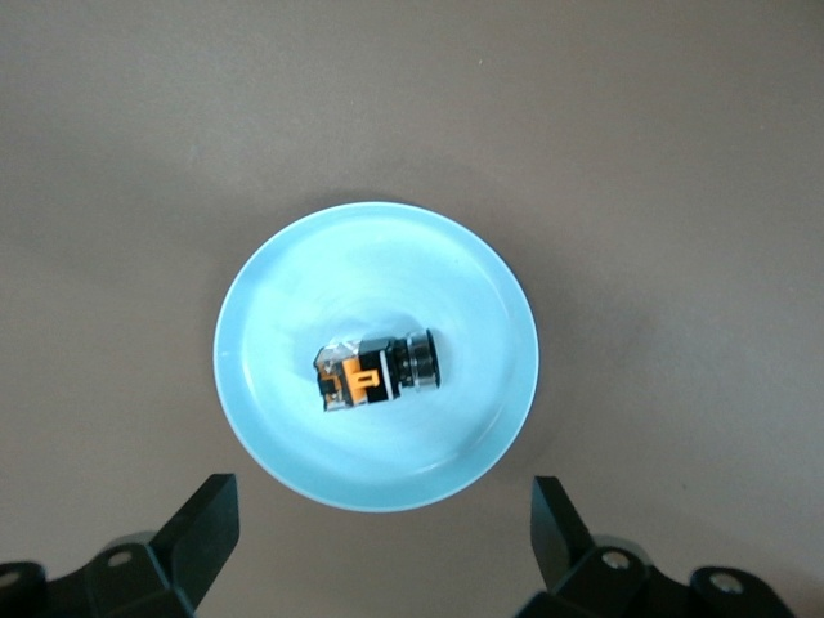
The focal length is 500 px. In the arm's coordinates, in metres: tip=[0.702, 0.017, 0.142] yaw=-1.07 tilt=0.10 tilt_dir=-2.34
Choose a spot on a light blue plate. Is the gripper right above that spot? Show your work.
Light blue plate: at (374, 269)
Where the gripper would land: (390, 393)
Error right in the image ~ -0.008 m
Error up in the image ~ 0.064 m
Image right, in the arm's axes = (cos(yaw), sin(yaw)) = (cos(-1.07), sin(-1.07)) = (0.480, -0.877)
Image up, in the arm's axes = (-sin(yaw), cos(yaw)) = (0.877, 0.480)
Move = error right * image right + error up * image up = -0.008 * (0.480, -0.877) + 0.064 * (0.877, 0.480) = (0.052, 0.038) m
New position = tip + move = (0.702, 0.017) + (0.052, 0.038) = (0.754, 0.055) m
Distance to move = sqrt(0.052**2 + 0.038**2) = 0.064 m
Lined up (within 0.02 m)? 0.064 >= 0.02, so no
